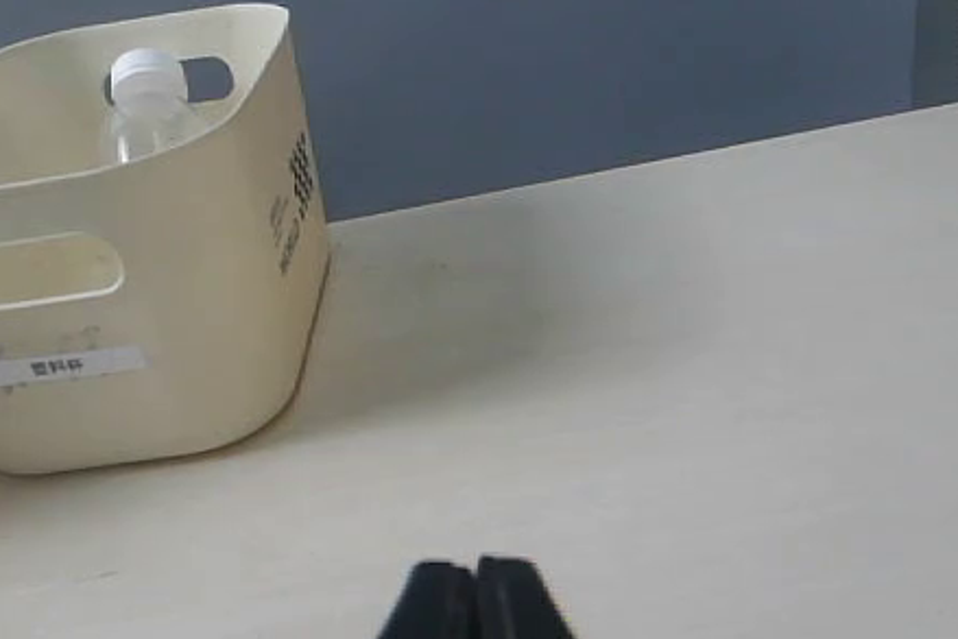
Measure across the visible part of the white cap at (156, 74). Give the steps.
Actual span ≈ 3.8 cm
Edge pixels: (112, 78), (182, 72)
Span in the image = sqrt((182 - 112)^2 + (78 - 72)^2) = 70 px
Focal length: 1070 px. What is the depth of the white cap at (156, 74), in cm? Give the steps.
Distance = focal length * actual span / span in the image = 1070 * 3.8 / 70 = 58.1 cm
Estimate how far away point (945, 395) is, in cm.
44.0
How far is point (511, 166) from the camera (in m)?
1.01
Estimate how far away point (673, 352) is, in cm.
49.8
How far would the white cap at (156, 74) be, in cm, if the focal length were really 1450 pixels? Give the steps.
Distance = focal length * actual span / span in the image = 1450 * 3.8 / 70 = 78.7 cm
